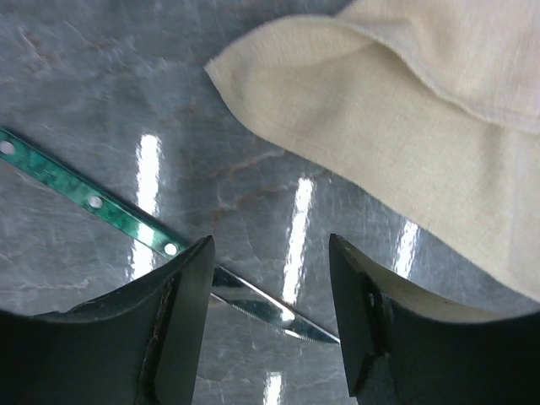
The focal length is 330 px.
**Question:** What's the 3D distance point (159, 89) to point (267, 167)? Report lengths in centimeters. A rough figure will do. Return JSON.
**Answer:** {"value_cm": 7}

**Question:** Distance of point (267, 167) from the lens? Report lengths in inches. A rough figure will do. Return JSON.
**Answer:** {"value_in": 8}

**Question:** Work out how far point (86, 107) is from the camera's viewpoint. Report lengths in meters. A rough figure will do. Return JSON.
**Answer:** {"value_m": 0.17}

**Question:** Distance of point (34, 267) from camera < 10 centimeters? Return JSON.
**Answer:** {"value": false}

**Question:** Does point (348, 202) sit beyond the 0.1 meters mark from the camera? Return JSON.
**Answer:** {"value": true}

